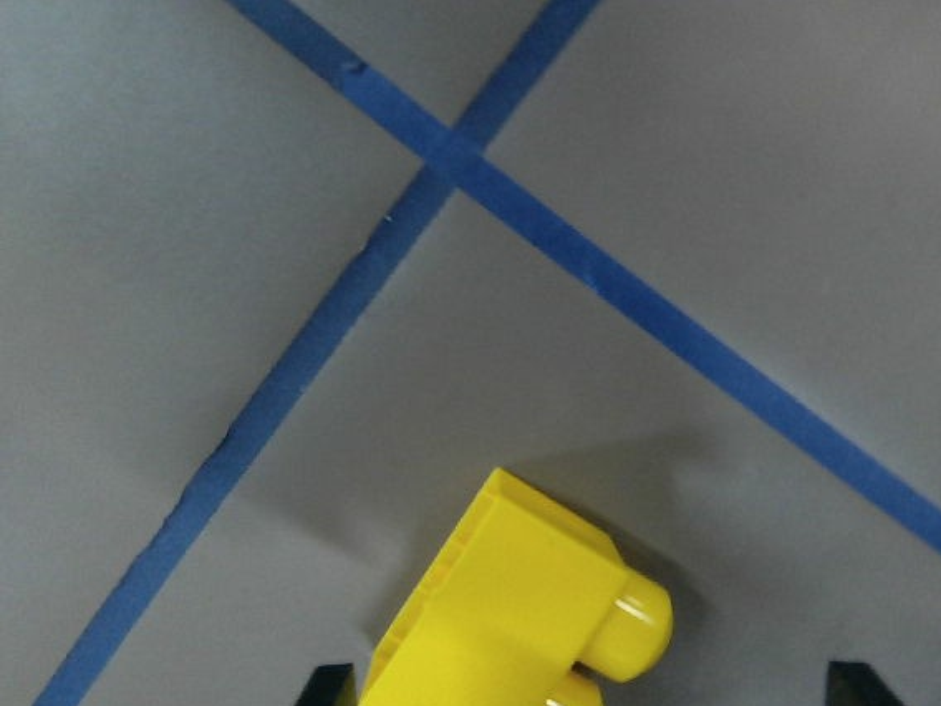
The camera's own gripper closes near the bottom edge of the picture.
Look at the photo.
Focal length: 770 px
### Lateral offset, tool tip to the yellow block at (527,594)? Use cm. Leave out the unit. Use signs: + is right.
-1.4

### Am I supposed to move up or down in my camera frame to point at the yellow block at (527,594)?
up

